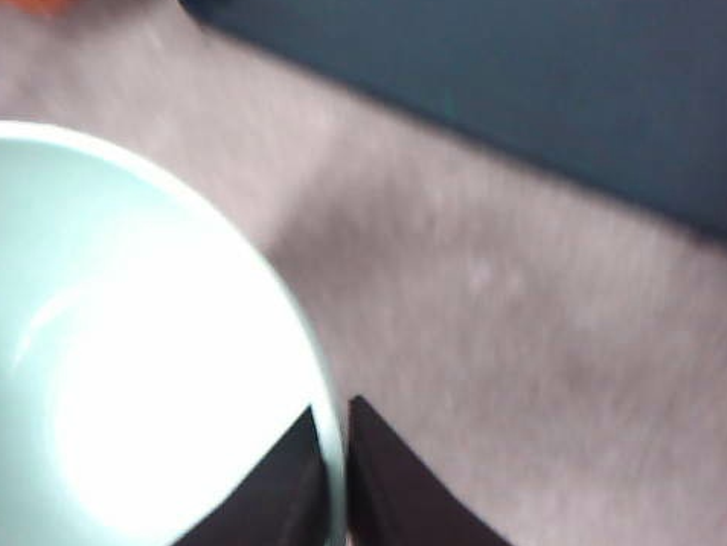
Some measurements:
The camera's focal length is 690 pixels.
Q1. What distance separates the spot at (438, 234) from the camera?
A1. 227mm

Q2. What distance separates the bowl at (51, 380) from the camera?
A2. 162mm

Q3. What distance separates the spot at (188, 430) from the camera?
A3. 159mm

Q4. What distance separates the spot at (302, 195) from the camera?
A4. 239mm

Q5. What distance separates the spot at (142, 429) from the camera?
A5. 160mm

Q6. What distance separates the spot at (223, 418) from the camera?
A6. 157mm

